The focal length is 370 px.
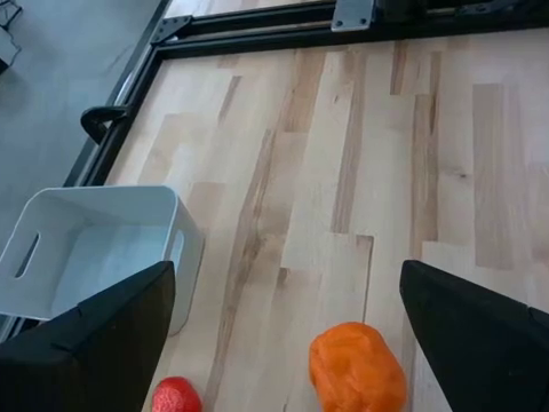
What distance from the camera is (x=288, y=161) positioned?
0.43 metres

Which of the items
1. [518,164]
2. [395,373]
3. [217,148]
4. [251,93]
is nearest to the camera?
[395,373]

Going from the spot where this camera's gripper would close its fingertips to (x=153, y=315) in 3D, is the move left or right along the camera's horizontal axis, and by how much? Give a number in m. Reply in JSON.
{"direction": "left", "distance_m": 0.034}

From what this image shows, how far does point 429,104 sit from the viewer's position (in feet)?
1.39

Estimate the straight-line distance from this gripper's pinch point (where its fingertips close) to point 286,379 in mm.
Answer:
250

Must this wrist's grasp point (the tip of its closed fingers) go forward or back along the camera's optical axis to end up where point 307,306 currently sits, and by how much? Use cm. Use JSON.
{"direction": "forward", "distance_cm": 23.9}

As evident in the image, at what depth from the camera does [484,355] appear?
0.07m

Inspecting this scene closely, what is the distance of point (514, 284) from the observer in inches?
12.43

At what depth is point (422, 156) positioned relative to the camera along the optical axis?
1.299 feet

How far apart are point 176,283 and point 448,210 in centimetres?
26.9

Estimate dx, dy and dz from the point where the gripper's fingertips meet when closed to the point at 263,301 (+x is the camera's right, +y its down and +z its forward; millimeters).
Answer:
(-16, 73, 252)

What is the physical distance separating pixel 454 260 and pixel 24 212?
441 millimetres

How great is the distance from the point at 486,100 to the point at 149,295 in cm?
43.6

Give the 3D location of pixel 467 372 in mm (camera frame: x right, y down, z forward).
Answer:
(41, 36, 80)

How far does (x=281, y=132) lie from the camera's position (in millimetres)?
460

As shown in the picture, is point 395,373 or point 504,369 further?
point 395,373

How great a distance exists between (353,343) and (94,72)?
8.208 feet

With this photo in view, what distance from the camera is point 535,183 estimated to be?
0.35 meters

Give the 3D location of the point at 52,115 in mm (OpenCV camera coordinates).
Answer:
(-1344, -549, 2161)

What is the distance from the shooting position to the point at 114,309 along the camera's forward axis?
71mm

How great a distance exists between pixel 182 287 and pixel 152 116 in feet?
0.96

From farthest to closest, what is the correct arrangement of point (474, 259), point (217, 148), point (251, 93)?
point (251, 93) → point (217, 148) → point (474, 259)

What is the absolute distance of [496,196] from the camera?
35.6cm

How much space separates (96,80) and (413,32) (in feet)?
7.28

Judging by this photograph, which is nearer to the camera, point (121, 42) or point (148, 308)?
point (148, 308)

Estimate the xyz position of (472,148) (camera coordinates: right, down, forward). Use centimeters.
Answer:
(20.1, -5.9, 38.6)

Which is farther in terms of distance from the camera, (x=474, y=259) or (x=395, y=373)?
(x=474, y=259)
